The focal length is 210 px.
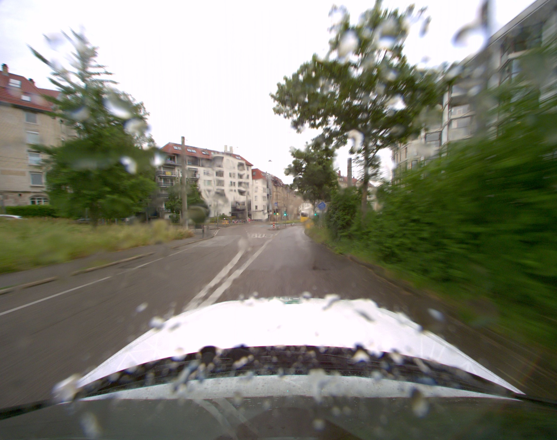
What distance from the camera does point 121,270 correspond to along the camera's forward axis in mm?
7027

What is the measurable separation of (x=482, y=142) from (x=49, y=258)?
12.5 metres

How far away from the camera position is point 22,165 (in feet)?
105

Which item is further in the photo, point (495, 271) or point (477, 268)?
point (477, 268)

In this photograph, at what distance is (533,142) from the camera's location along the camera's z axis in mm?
2423

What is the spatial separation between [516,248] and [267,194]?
75006mm

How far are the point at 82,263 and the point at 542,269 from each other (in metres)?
11.9

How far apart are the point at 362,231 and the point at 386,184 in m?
3.17

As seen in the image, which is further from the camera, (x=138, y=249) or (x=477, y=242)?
(x=138, y=249)

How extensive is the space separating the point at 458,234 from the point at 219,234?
2195cm

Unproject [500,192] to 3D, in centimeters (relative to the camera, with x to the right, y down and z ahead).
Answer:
(294, -34, 280)

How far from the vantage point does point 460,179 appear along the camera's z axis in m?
3.09

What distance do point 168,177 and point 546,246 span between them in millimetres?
60422

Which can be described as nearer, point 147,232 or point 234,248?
point 234,248

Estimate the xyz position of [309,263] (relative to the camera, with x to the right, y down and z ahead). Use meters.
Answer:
(0.98, 1.56, 7.39)

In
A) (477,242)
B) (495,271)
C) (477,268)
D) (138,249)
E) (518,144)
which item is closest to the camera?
(518,144)

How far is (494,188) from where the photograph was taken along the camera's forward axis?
3189 millimetres

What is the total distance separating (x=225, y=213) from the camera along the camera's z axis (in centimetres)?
6340

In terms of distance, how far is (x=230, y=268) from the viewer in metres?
6.68

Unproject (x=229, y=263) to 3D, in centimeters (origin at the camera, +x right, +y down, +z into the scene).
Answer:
(-190, 158, 752)

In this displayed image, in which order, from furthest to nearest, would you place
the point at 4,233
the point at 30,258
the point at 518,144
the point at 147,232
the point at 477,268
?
1. the point at 147,232
2. the point at 4,233
3. the point at 30,258
4. the point at 477,268
5. the point at 518,144

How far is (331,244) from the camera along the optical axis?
11591mm

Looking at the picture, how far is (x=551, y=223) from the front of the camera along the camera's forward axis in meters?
2.29
